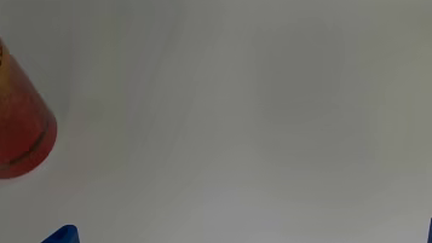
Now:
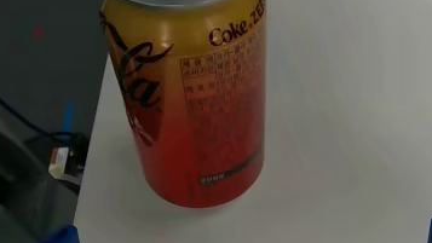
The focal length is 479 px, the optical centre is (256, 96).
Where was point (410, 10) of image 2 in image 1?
out of view
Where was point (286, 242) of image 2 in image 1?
[62, 204]
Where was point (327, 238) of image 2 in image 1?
[92, 201]
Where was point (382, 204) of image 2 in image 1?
[140, 174]
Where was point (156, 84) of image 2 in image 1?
out of view
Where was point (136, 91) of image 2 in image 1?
out of view
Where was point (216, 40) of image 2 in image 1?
out of view
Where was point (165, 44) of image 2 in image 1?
out of view
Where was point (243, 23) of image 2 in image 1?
out of view
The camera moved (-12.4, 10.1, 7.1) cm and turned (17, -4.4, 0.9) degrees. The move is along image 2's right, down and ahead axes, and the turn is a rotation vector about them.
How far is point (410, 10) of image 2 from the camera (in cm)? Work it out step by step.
In image 1: out of view, so can't triangulate
Depth ≈ 38.0 cm
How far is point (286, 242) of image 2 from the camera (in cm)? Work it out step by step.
In image 1: (62, 204)
Lens distortion: small
With the camera's turn undone = (62, 204) rotated by (-17, 4.4, -0.9) degrees = (86, 367)
Shift in x = 86 - 286 = -200 px
Pixels from centre = 86 - 256 = -170 px
Depth = (focal length · move right - pixels from centre · move ahead) / shift = (479 · (-12.4) - (-170) · 7.1) / (-200) = (-5939.6 - (-1207)) / (-200) = -4732.6 / (-200) = 23.7 cm
